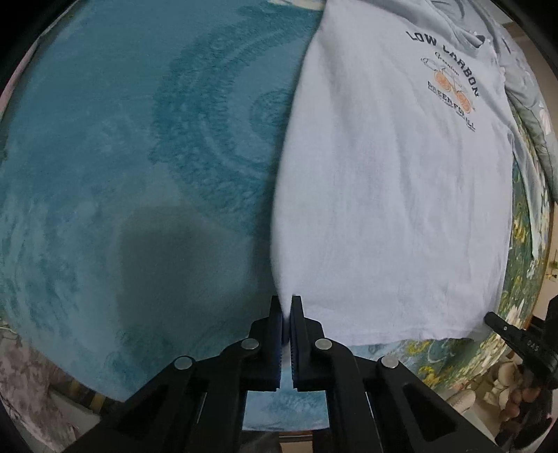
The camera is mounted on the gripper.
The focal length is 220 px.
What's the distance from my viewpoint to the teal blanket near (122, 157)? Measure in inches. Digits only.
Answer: 4.2
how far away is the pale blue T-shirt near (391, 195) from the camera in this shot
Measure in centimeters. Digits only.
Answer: 12.3
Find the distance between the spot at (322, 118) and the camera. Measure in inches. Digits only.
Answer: 4.3
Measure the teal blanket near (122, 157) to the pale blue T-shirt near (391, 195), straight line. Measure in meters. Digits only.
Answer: 0.179
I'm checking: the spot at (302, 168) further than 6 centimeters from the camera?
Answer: Yep
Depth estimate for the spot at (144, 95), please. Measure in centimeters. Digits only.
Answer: 10.0
